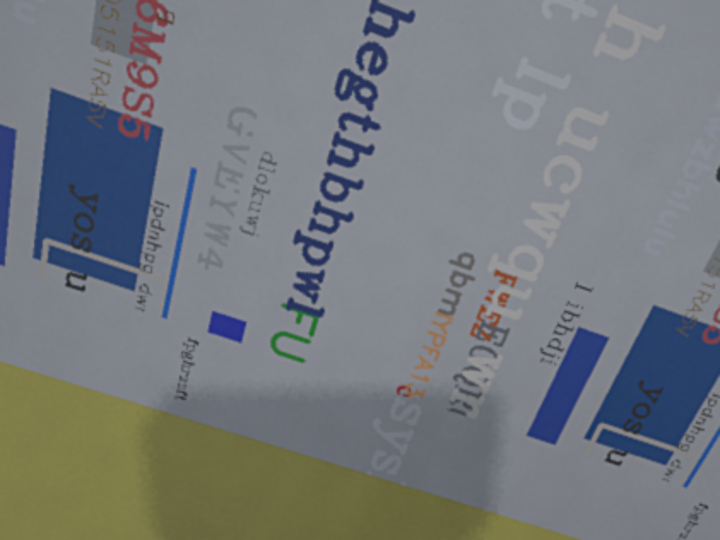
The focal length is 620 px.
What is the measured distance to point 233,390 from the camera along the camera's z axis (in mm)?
125

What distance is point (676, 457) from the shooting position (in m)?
0.115

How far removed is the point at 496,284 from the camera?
0.110 metres

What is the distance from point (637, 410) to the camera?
0.113 m

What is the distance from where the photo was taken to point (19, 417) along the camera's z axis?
0.439 ft

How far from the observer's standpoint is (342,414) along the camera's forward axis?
0.123 metres

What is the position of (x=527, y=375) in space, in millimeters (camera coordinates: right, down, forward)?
(32, 20, 114)

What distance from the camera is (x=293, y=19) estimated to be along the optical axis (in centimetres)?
10.3

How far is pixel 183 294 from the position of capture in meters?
0.120

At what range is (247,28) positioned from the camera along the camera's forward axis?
0.343 ft
